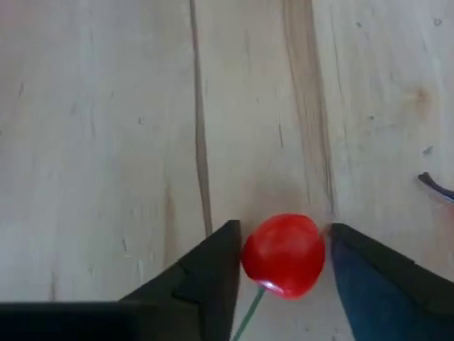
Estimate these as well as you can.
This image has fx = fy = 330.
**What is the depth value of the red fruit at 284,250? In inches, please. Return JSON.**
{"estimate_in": 3.4}

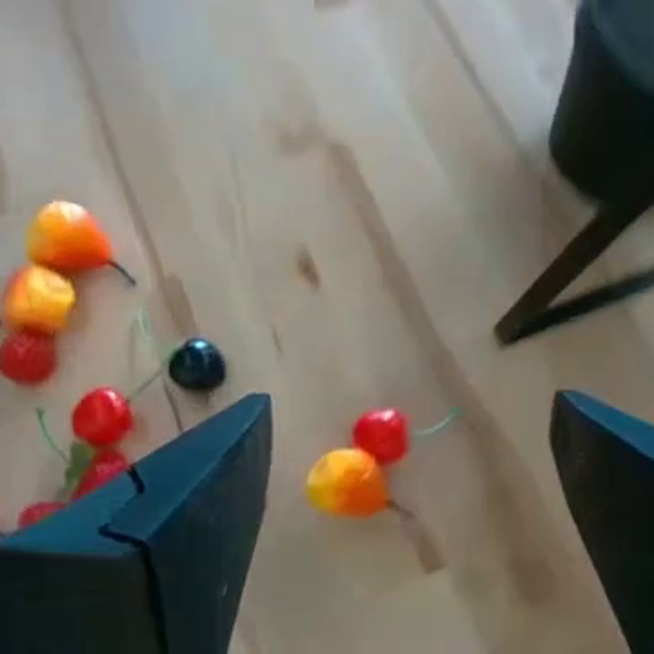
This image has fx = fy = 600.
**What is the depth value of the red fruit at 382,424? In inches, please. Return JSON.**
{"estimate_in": 10.2}

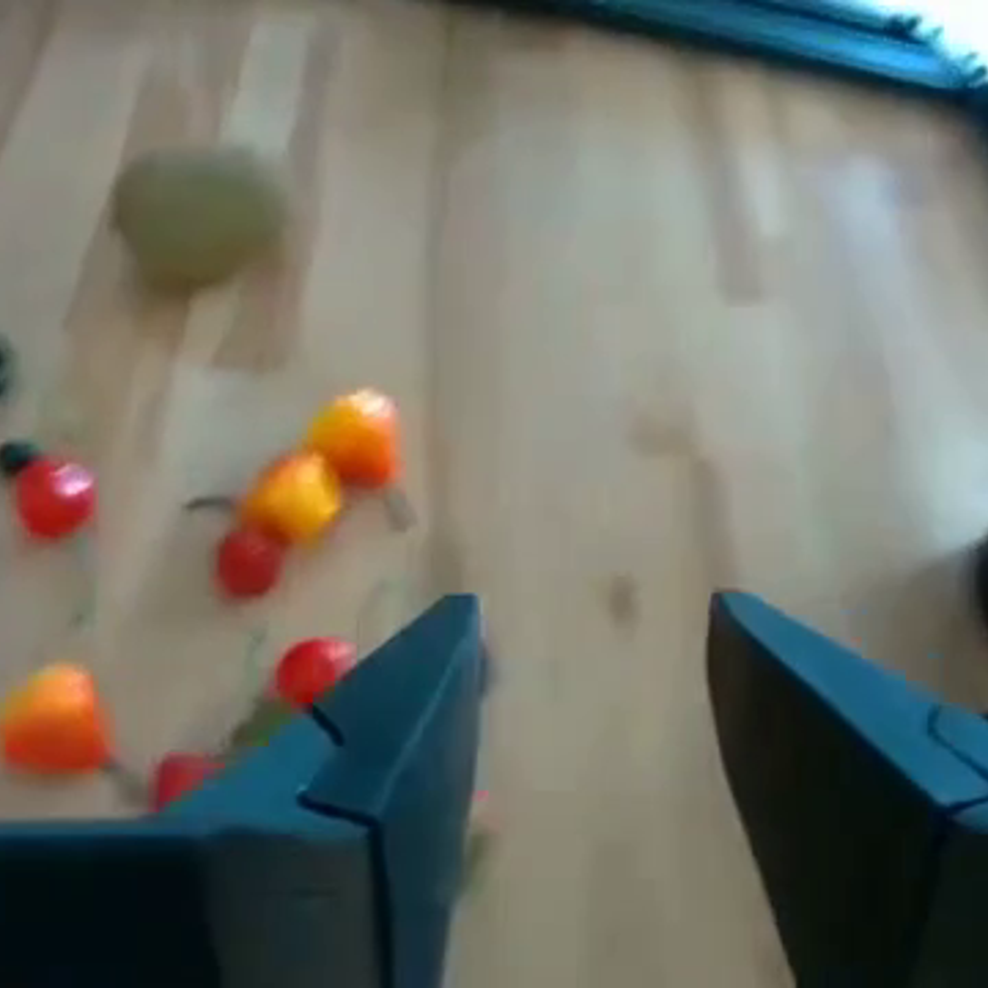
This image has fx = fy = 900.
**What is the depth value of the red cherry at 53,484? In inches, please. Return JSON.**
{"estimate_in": 11.2}

